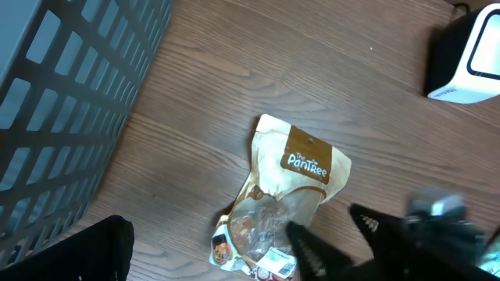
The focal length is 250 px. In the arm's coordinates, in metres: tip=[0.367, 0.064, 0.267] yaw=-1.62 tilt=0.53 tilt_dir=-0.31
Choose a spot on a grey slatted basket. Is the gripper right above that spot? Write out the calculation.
Grey slatted basket: at (79, 44)
Going straight down, the gripper lands at: (221, 174)
Gap right in the picture: about -0.100 m
Gap up in the picture: about 0.098 m
Picture right, in the arm's axes = (cos(yaw), sin(yaw)) = (cos(-1.62), sin(-1.62)) = (-0.049, -0.999)
Picture up, in the arm's axes = (-sin(yaw), cos(yaw)) = (0.999, -0.049)
Move = gap right * picture right + gap up * picture up = -0.100 * (-0.049, -0.999) + 0.098 * (0.999, -0.049) = (0.103, 0.095) m
New position = tip + move = (0.367, 0.064) + (0.103, 0.095) = (0.470, 0.159) m
Length of the move = sqrt(0.103^2 + 0.095^2) = 0.140 m
Lined up (within 0.02 m)? 0.140 >= 0.02, so no
